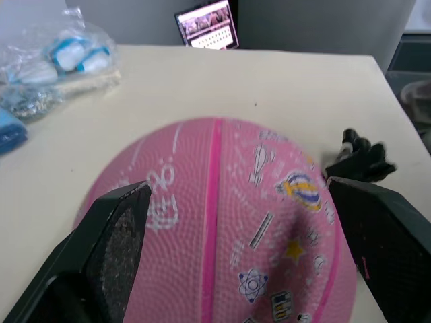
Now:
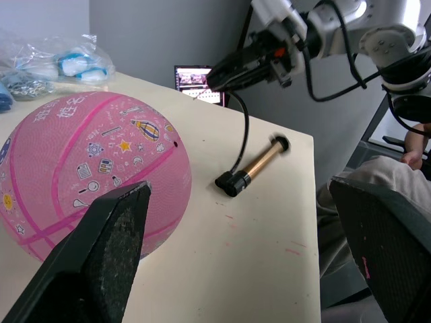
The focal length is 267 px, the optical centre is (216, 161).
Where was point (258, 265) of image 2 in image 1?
hidden
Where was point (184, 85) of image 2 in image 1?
[191, 34]
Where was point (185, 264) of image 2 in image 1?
hidden
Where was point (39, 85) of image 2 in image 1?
[44, 96]
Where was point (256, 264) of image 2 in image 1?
hidden
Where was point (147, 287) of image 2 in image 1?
out of view
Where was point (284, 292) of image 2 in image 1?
out of view
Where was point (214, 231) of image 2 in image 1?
hidden
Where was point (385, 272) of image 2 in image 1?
on the gripper
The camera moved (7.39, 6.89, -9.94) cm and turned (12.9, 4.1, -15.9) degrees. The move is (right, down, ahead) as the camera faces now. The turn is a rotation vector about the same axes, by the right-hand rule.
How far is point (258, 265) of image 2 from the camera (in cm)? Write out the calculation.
In image 1: hidden, so can't triangulate
Depth by eye ≈ 33.7 cm
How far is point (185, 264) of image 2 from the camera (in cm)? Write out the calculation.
In image 1: hidden, so can't triangulate
Depth by eye ≈ 31.2 cm
